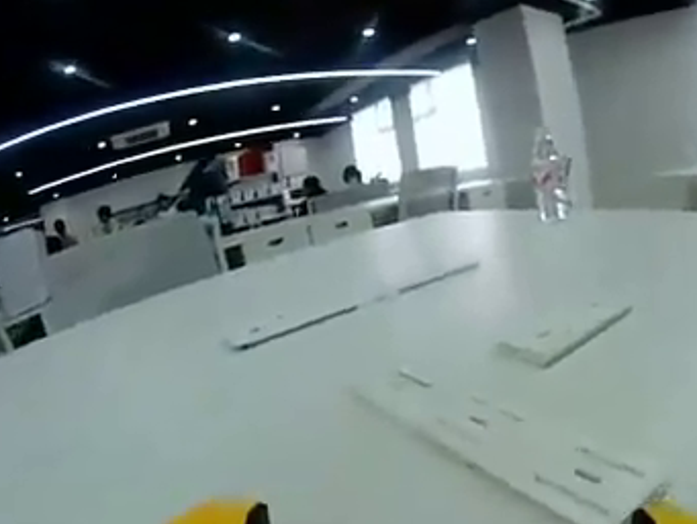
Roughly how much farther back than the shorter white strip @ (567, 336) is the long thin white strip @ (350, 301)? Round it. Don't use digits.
Twenty-one centimetres
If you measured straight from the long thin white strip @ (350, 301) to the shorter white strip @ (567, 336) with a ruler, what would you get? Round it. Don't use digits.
Twenty-five centimetres
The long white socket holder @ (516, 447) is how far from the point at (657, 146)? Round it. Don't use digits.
Five hundred nine centimetres
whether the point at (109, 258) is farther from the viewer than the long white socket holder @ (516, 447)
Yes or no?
Yes
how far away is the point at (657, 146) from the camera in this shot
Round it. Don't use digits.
Three hundred seventy-nine centimetres
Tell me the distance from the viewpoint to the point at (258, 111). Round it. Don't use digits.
Six hundred thirty-one centimetres
